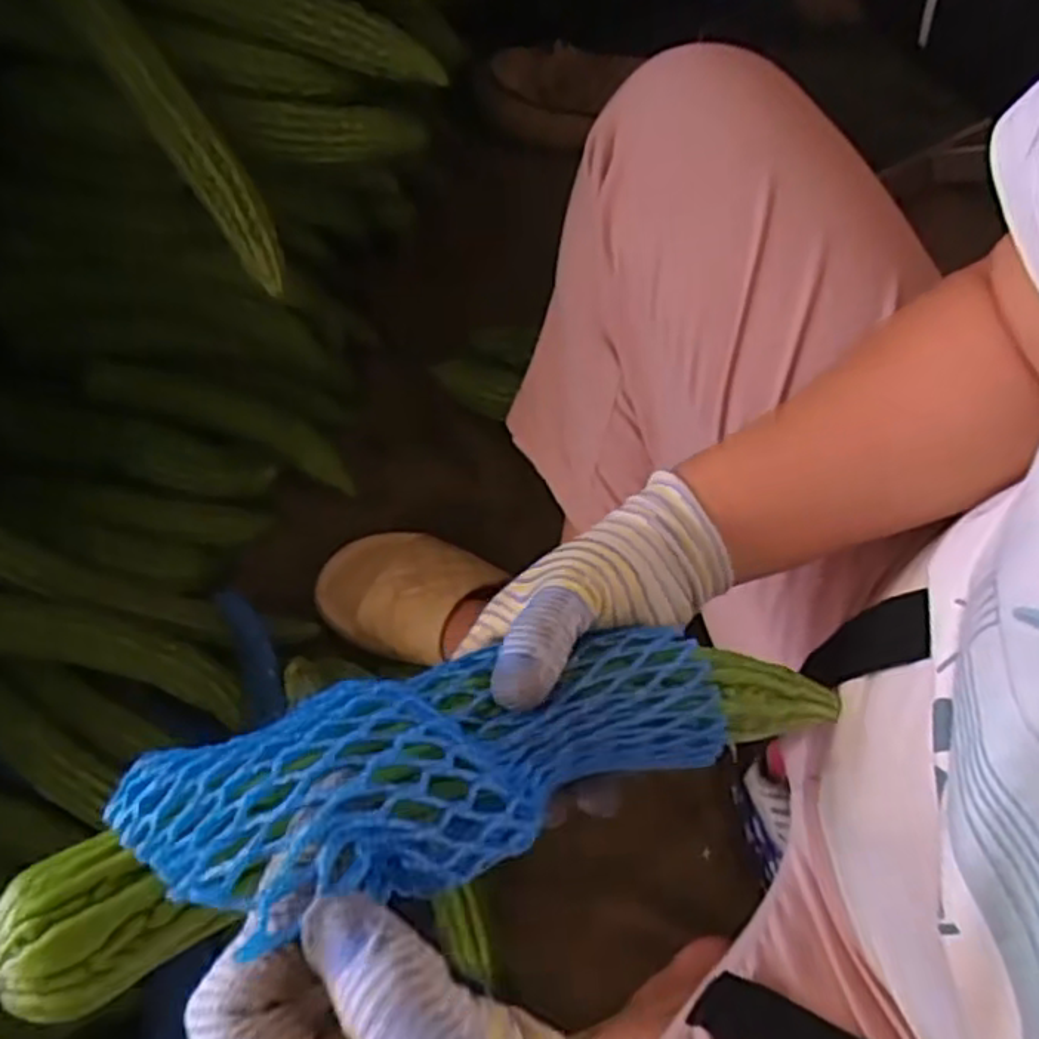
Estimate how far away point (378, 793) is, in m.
0.27
